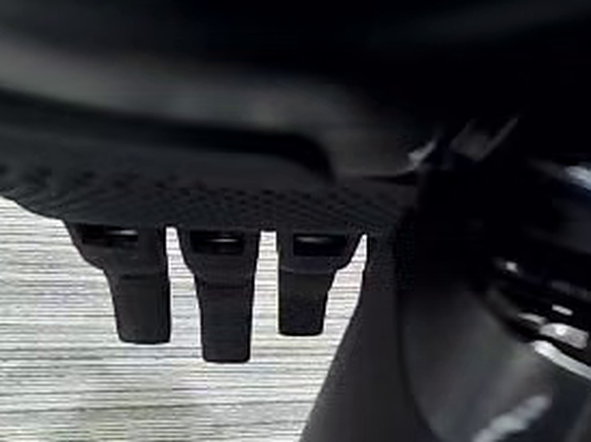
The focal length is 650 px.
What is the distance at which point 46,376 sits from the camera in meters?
0.536

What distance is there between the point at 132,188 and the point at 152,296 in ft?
0.283

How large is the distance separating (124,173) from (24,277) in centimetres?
53.6

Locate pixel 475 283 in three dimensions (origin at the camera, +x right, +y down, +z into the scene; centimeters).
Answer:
(1.7, 0.6, 6.2)

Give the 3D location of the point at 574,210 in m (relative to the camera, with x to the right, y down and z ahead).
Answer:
(0.026, -0.001, 0.061)

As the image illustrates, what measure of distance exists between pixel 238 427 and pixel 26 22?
1.784 feet

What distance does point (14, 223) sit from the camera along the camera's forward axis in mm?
573

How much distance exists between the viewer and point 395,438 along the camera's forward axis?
0.205 feet

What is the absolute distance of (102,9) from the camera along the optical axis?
5.0cm

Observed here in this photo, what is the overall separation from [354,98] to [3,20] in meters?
0.026

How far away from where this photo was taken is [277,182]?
2.66 inches

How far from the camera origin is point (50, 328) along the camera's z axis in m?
0.550

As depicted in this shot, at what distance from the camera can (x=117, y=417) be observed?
537 millimetres

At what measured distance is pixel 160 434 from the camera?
0.540 m

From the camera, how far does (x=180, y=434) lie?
544 millimetres

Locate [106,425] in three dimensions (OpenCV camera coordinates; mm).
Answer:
(-160, 172, 533)

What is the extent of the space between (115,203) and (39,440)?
0.507 m
